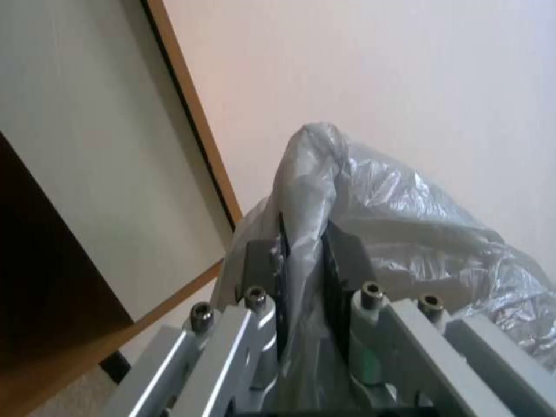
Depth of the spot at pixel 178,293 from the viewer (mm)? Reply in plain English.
Maybe 290mm.
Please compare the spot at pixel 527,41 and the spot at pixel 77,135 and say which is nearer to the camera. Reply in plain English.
It's the spot at pixel 77,135.
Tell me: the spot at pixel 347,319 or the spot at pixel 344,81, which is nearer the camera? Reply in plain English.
The spot at pixel 347,319 is nearer the lens.
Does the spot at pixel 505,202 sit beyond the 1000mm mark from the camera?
no
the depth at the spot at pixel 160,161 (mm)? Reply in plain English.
It's about 234mm away.
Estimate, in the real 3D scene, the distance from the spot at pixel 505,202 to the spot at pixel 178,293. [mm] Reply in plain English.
Around 715mm.
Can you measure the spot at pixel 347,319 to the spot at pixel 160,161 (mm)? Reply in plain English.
About 192mm, straight-line.
